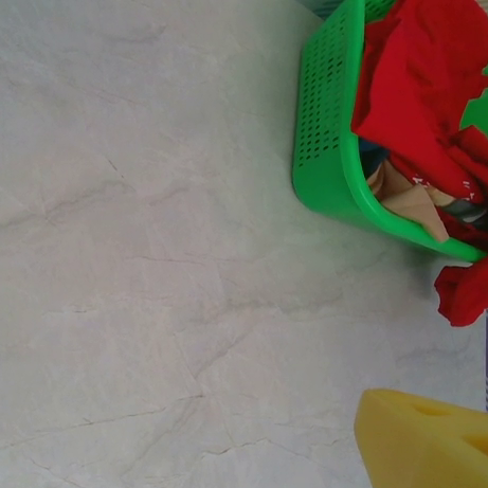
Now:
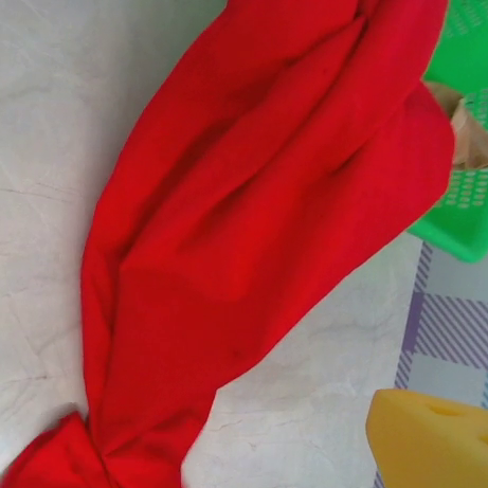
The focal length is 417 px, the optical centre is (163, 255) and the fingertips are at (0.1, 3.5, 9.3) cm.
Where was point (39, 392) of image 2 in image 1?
[198, 407]
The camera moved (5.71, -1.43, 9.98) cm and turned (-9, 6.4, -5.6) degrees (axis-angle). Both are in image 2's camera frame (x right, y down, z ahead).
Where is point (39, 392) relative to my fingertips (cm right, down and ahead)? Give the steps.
Same point in image 1: (198, 407)
Lens distortion: small
With the camera's turn undone = (198, 407) rotated by (9, -6.4, 5.6) degrees = (140, 336)
Shift in x = 140 − 39 = 101 px
Pixels from centre = 140 − 163 = -23 px
Depth = (focal length × move right − pixels from centre × move ahead) ÷ shift = (417 × 5.71 − (-23) × 9.98) ÷ 101 = (2381.07 − (-229.54)) ÷ 101 = 2610.61 ÷ 101 = 25.8 cm
Right of the camera = (x − centre x) × depth ÷ focal length = (39 − 163) × 25.8 ÷ 417 = -7.7 cm
Down from the camera = (y − centre y) × depth ÷ focal length = (392 − 255) × 25.8 ÷ 417 = 8.5 cm
Offset = (right, down, depth) − fingertips = (-7.7, 8.5, 25.8) − (0.1, 3.5, 9.3) = (-7.8, 5.0, 16.5) cm
Between the fingers? no
